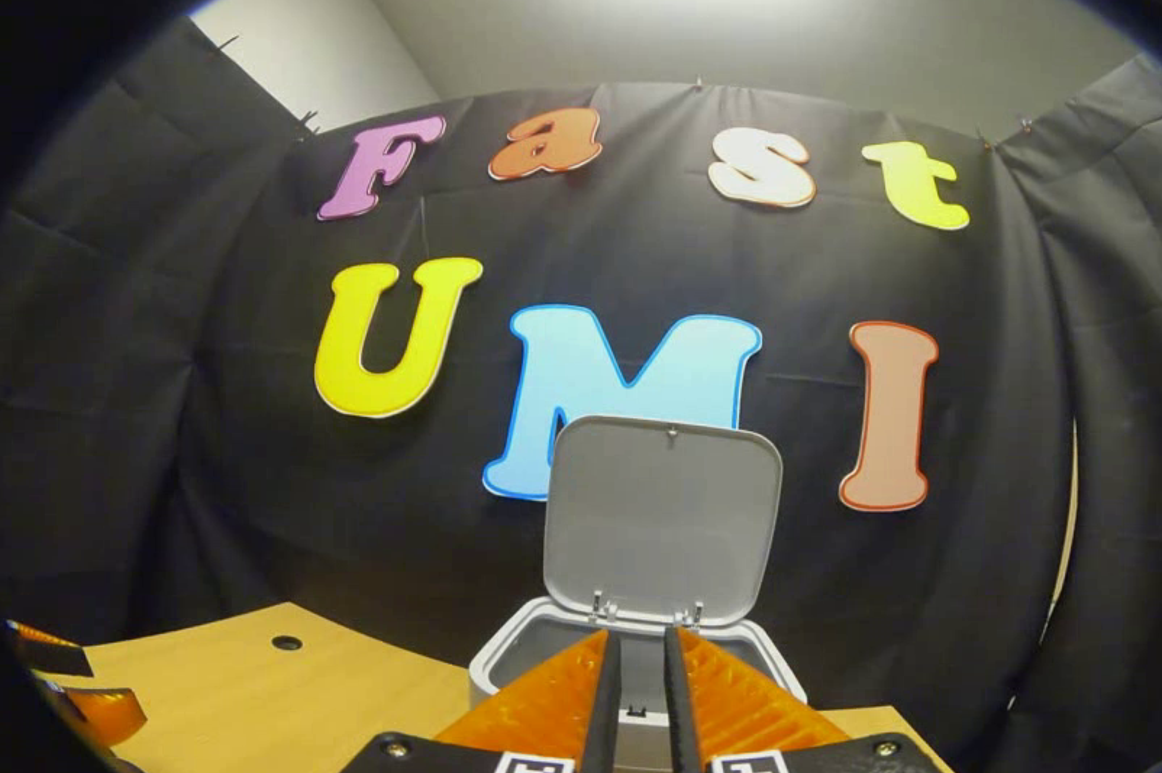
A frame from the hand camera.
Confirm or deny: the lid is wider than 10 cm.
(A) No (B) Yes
B
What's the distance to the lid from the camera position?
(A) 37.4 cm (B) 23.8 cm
A
